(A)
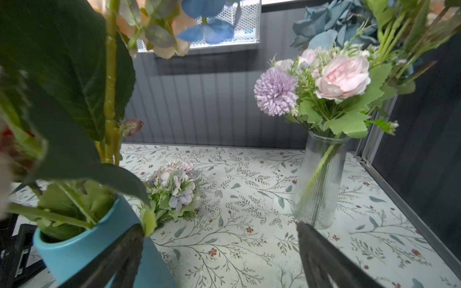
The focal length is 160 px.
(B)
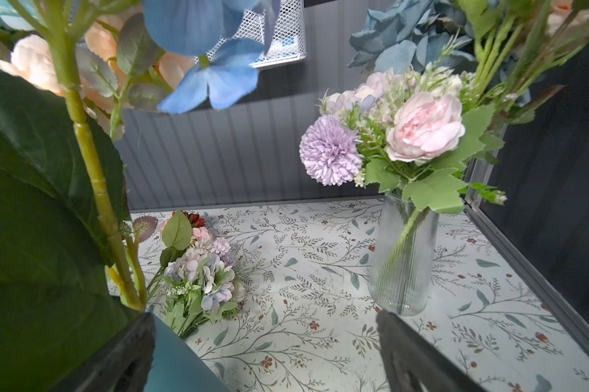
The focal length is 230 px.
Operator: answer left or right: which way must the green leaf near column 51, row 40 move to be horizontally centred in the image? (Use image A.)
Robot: right
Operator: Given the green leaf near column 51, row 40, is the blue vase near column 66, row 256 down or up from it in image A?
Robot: down
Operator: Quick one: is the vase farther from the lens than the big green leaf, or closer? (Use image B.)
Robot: farther
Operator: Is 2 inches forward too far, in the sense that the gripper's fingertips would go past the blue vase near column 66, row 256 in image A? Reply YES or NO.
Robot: YES
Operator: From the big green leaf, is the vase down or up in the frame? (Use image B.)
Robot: down
